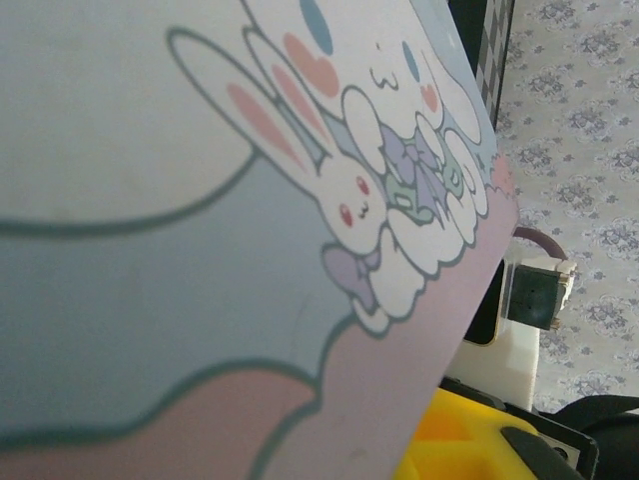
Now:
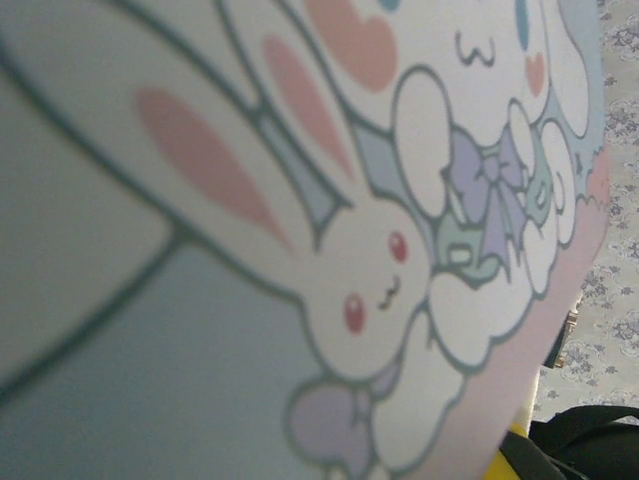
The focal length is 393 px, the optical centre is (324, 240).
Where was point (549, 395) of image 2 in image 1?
hidden
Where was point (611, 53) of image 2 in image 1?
[625, 95]
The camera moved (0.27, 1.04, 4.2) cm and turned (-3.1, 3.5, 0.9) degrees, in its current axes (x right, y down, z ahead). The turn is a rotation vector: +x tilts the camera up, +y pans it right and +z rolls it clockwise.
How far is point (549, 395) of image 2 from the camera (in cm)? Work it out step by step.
In image 1: hidden, so can't triangulate
Estimated depth ≈ 58.8 cm
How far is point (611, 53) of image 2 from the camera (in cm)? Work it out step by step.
In image 1: (625, 95)
Lens distortion: small
With the camera's turn undone = (625, 95) rotated by (3.1, -3.5, -0.9) degrees = (592, 73)
Parallax in y = 73 − 53 = 20 px
Pixels from centre = 73 − 240 = -167 px
Depth = (focal length × move down − pixels from centre × move ahead) / parallax = (393 × 1.04 − (-167) × 4.2) / 20 = (408.72 − (-701.4)) / 20 = 1110.12 / 20 = 55.5 cm
